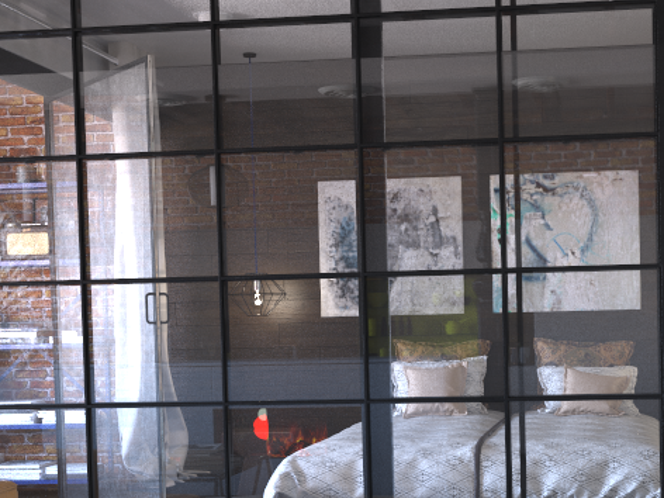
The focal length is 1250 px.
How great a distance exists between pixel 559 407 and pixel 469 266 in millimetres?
487

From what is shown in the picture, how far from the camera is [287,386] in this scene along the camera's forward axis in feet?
12.2

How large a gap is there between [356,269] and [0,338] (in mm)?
1125

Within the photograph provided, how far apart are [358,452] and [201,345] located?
0.57m

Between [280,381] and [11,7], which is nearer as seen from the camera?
[280,381]

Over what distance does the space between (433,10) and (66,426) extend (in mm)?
1664

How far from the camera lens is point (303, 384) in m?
3.72

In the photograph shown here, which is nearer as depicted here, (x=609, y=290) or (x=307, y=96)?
(x=609, y=290)

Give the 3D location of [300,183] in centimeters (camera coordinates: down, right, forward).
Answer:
(-19, -9, 376)

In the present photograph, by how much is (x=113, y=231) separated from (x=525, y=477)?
1.44 meters

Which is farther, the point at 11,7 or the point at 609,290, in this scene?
the point at 11,7

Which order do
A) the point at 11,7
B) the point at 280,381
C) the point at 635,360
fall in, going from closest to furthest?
the point at 635,360, the point at 280,381, the point at 11,7

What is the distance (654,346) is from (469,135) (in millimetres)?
815

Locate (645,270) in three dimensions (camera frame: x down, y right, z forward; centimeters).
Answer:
(6, 90, 352)

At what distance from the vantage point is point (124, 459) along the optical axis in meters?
3.83

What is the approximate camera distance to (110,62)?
12.8 ft

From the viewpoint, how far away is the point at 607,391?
352 centimetres

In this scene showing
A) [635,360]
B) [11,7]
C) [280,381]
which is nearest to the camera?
[635,360]

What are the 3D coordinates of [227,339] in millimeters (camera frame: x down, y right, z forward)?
(273, -311, 3782)

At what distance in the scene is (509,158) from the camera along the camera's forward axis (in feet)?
11.9

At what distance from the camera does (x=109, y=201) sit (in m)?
3.89

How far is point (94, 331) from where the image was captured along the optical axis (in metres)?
3.88

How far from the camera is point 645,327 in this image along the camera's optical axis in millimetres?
3508
